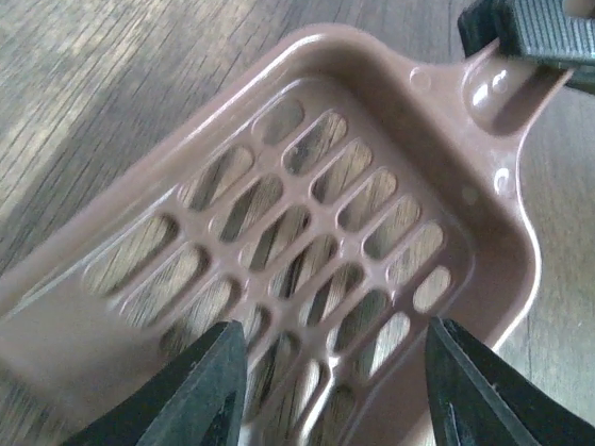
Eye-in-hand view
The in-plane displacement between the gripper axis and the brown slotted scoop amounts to 0.017 metres left and 0.018 metres up.
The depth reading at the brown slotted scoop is 0.113 metres.
